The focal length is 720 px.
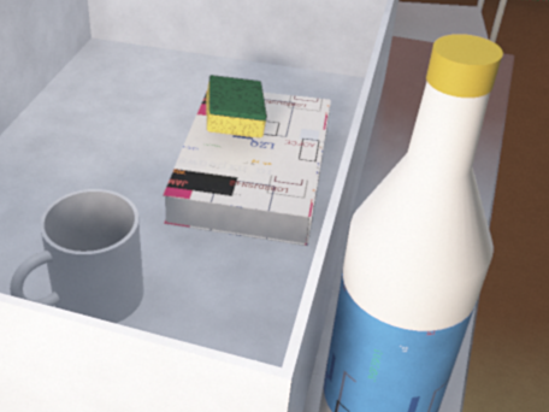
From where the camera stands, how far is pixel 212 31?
0.920 metres

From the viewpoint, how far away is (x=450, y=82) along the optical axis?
342 mm

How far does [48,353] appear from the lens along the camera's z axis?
0.396 meters

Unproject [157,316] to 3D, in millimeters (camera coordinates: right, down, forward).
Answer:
(-98, 92, 596)

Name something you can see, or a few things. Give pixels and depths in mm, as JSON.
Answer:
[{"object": "bottle", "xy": [412, 275], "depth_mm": 390}, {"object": "sponge", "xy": [235, 106], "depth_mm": 715}, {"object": "book", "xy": [253, 174], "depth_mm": 694}, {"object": "mug", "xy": [95, 272], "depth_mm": 542}]

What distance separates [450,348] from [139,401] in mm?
180

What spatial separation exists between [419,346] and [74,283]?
268 millimetres

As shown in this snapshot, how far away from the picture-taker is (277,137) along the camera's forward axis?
74.2 centimetres

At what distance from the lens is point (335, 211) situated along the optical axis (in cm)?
45.5

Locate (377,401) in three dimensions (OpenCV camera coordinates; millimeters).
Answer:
(61, 119, 459)

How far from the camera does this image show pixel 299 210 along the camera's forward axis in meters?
0.658

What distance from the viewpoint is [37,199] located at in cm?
69.9

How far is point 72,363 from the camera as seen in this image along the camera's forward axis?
39.6cm
